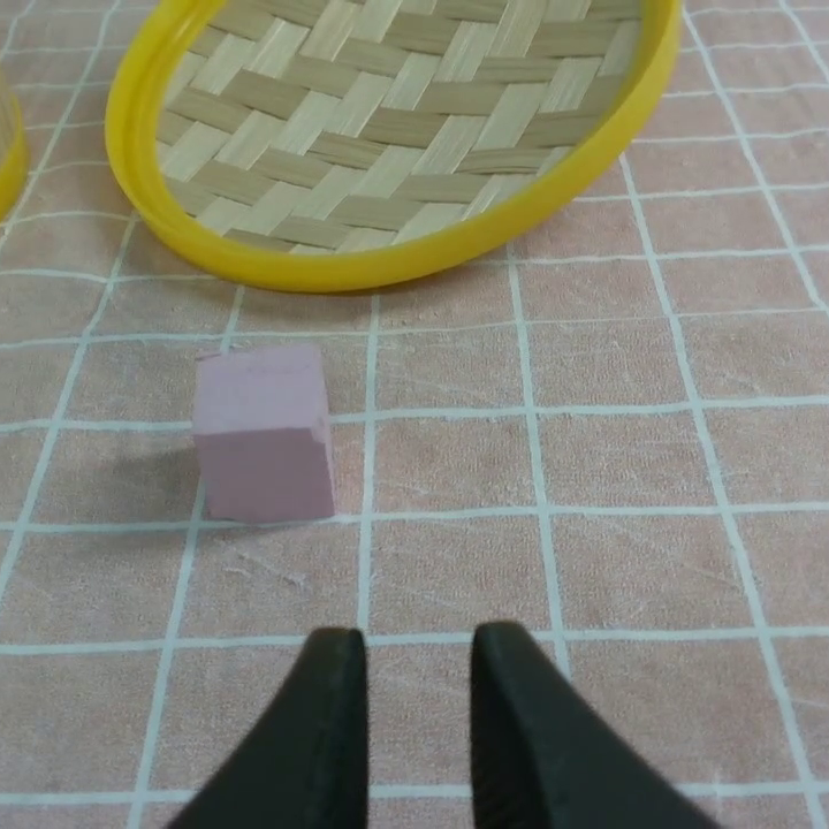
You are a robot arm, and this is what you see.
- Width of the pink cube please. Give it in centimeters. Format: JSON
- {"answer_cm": 3.5}
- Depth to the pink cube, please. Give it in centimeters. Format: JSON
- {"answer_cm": 27.1}
